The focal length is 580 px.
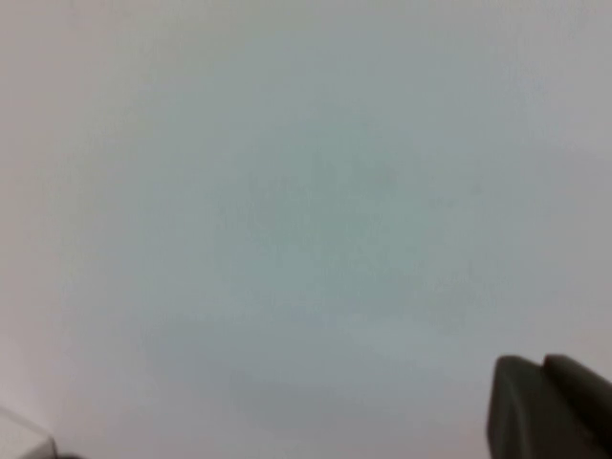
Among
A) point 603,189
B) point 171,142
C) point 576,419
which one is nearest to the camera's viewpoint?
point 576,419

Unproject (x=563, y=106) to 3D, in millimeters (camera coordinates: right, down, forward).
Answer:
(130, -68, 294)

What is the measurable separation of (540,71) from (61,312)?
438 mm

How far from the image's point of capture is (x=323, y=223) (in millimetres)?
380

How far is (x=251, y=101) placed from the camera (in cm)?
36.7

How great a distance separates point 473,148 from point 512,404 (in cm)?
23.9

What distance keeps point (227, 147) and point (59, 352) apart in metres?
0.30

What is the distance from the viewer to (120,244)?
1.525ft

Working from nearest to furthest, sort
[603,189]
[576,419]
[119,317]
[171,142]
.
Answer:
[576,419] → [603,189] → [171,142] → [119,317]

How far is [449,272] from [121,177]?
0.25 m

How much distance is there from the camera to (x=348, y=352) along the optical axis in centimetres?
41.2

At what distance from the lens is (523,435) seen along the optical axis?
0.310ft

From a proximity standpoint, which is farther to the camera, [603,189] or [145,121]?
[145,121]

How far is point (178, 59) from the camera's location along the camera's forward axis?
0.38m

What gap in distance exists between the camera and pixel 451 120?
1.049 feet

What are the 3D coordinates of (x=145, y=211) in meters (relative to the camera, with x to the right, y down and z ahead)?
(-0.120, -0.023, 0.440)

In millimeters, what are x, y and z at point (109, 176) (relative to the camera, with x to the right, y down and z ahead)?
(-147, -50, 442)

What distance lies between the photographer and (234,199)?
402 millimetres

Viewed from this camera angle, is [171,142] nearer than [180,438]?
Yes

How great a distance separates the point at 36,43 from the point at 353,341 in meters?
0.31

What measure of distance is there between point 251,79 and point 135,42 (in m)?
0.09

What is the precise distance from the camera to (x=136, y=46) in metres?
0.39
